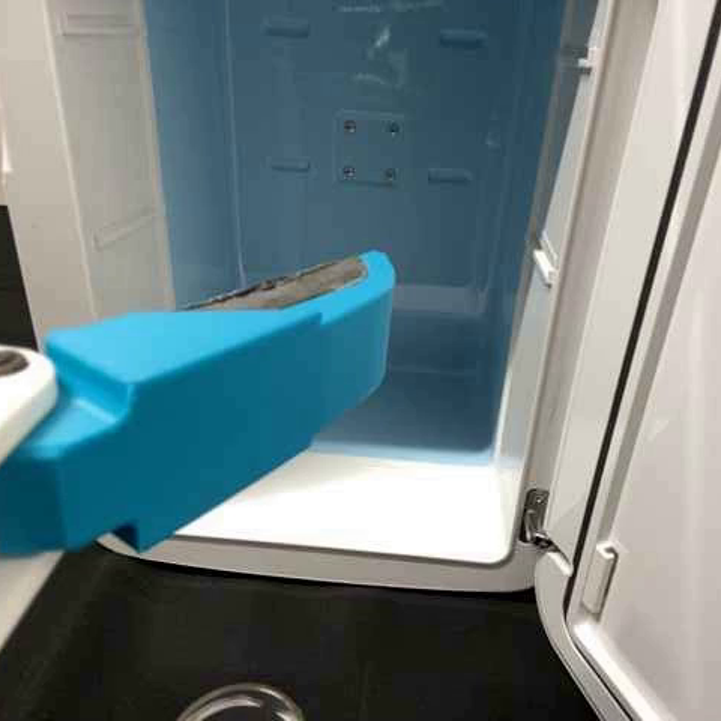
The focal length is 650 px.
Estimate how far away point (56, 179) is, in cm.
28.4
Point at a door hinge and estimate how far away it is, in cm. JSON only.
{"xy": [536, 499], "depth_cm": 33.2}
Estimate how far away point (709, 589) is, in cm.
23.6
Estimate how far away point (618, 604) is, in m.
0.286
